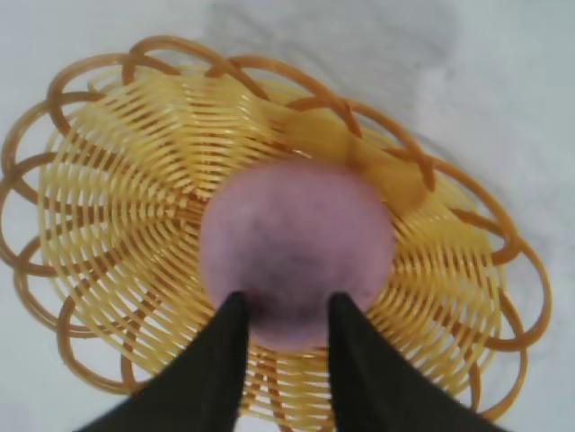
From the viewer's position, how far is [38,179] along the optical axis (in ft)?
0.514

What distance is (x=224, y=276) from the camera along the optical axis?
0.132 m

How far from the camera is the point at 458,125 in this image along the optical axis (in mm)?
170

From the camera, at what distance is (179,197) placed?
6.87 inches

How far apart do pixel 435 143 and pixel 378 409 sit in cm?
11.9

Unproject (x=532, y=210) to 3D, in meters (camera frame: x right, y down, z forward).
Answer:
(0.089, 0.001, 0.172)

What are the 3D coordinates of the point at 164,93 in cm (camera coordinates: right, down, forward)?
(-4.0, -3.5, 14.6)

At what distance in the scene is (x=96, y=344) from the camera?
0.204 meters

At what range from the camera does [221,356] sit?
0.291 ft

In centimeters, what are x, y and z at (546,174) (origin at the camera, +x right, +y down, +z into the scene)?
(9.4, -1.2, 17.1)

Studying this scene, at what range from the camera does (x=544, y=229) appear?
17.4 cm

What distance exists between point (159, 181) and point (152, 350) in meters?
0.061

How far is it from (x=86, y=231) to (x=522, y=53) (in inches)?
6.50

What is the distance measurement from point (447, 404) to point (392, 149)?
0.094 m

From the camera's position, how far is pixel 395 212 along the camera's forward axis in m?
0.161

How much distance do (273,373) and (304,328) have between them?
49 millimetres

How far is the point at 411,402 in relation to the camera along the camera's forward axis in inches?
2.91

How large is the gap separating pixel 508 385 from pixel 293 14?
16.3 cm
